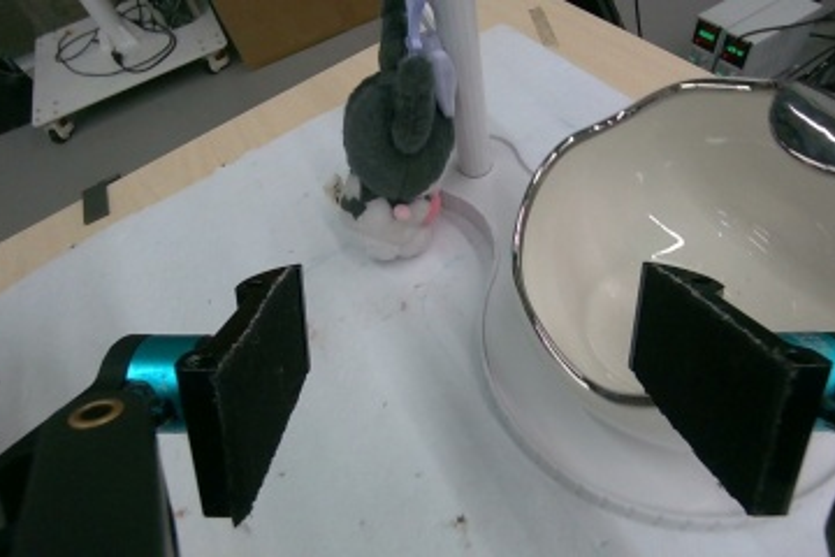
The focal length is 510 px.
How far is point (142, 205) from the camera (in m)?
0.40
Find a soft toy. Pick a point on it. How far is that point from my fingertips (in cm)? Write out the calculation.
Where the fingertips would meet: pixel (456, 307), depth ≈ 11.2 cm
Soft toy: pixel (397, 133), depth ≈ 21.9 cm
Forward = object depth - fingertip depth = 21.9 - 11.2 = 10.7 cm
Right of the fingertips ≈ -1.7 cm
Down from the fingertips ≈ -6.9 cm
Distance = sqrt(forward^2 + right^2 + down^2) = sqrt(10.7^2 + (-1.7)^2 + (-6.9)^2) = 12.8 cm
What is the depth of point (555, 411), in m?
0.22
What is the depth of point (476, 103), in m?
0.27
